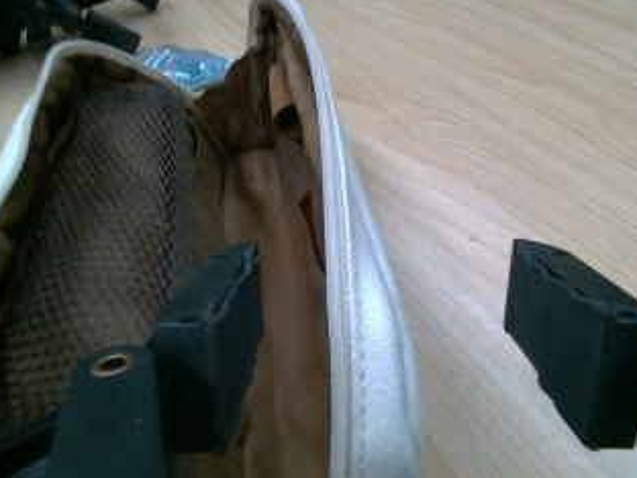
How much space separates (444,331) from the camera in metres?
0.185

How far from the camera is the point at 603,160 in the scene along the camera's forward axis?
0.229 meters

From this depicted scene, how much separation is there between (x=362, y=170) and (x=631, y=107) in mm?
165

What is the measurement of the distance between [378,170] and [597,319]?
190 mm

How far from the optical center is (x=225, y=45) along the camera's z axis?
1.203ft

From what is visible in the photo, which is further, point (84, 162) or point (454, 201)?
point (454, 201)

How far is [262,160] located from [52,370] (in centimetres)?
15.8

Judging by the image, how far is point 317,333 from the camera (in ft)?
0.615

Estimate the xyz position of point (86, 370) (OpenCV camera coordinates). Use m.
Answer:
(-0.033, 0.019, 0.066)

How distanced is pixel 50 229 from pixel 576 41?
1.103ft

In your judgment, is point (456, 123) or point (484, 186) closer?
point (484, 186)

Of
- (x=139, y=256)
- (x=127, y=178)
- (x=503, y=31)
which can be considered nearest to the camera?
(x=139, y=256)

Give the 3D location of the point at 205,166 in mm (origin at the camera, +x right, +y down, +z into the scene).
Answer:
(-58, -37, 233)

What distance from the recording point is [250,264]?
0.299ft

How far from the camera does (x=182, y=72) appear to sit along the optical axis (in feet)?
1.076

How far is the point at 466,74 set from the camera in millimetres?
293

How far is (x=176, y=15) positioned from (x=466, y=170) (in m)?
0.324

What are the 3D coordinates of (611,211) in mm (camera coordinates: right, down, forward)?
(144, -14, 208)

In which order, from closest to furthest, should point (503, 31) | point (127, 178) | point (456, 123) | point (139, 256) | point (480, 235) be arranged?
1. point (139, 256)
2. point (127, 178)
3. point (480, 235)
4. point (456, 123)
5. point (503, 31)

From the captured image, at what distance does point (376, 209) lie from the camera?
232mm

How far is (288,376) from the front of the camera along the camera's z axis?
17.9 centimetres

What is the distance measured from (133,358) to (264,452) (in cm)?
11.4
